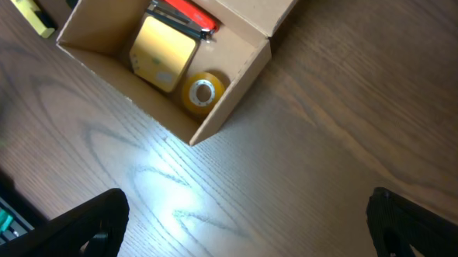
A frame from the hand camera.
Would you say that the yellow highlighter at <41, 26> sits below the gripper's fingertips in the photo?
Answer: No.
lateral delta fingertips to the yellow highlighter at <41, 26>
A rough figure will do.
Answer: Left 30 cm.
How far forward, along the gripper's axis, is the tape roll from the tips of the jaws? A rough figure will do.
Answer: 25 cm.
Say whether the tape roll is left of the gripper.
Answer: Yes.
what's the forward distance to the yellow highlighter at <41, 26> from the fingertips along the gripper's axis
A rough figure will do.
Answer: 31 cm.
